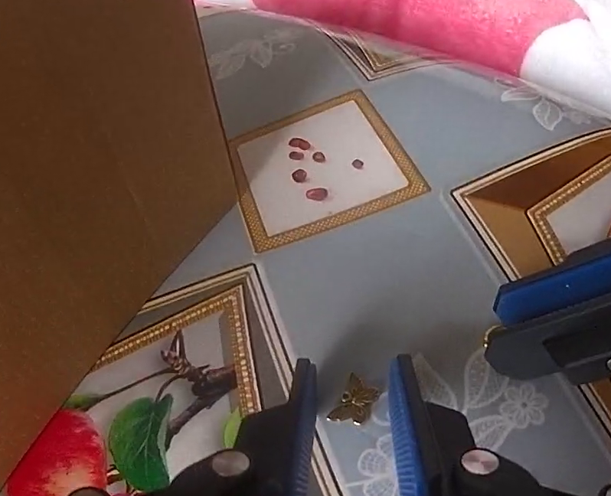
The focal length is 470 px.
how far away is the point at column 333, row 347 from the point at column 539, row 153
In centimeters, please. approx. 11.1 cm
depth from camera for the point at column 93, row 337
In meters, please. approx. 0.137 m
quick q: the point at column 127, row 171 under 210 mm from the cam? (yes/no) yes
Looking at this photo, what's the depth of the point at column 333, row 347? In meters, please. approx. 0.136 m
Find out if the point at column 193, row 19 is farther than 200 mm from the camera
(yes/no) no
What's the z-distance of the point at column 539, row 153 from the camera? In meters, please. approx. 0.167 m
